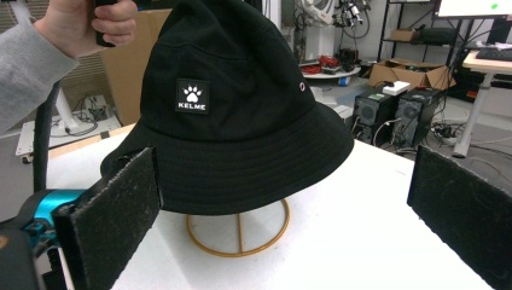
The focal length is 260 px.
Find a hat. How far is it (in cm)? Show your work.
Location: (249, 141)
Opposite edges: (144, 79), (338, 165)
Span in the image = sqrt((338 - 144)^2 + (165 - 79)^2) = 212 px
Real span ≈ 21.5 cm
Distance from the camera = focal length * real span / span in the image = 260 * 21.5 / 212 = 26.4 cm
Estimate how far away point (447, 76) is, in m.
2.33
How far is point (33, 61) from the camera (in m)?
0.31
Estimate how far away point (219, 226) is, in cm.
38.9
